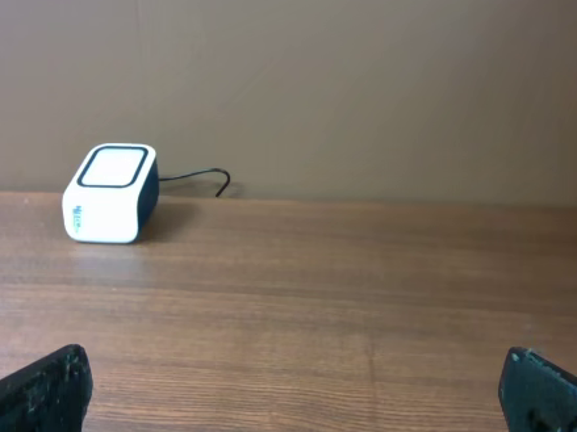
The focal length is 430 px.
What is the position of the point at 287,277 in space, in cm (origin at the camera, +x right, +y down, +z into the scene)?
(-0.1, 6.5, 45.5)

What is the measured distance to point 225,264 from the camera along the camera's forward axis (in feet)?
1.564

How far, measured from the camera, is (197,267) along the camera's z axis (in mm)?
470

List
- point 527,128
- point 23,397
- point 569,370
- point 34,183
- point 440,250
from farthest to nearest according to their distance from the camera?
point 34,183, point 527,128, point 440,250, point 569,370, point 23,397

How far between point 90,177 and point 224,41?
0.244 metres

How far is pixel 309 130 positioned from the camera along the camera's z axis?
1.984ft

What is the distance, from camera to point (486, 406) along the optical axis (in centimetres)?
31.0

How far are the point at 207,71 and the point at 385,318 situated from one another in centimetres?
39.6

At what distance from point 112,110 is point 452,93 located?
18.68 inches

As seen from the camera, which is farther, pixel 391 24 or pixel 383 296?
pixel 391 24

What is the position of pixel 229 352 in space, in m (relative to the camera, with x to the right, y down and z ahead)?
(-0.049, 0.113, 0.355)

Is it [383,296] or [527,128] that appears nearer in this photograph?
[383,296]

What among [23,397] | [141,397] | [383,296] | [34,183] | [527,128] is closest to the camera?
[23,397]

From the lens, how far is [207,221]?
22.43 inches

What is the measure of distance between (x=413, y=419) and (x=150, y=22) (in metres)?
0.539

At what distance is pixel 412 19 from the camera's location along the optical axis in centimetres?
53.6

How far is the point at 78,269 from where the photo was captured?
46.1 centimetres

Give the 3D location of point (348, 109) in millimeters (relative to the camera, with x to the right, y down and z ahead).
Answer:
(84, -148, 589)

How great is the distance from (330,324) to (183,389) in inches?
5.45

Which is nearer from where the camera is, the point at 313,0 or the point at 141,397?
the point at 141,397

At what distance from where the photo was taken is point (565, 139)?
23.36 inches

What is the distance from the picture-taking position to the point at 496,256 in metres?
0.503

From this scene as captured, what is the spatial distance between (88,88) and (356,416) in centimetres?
54.0
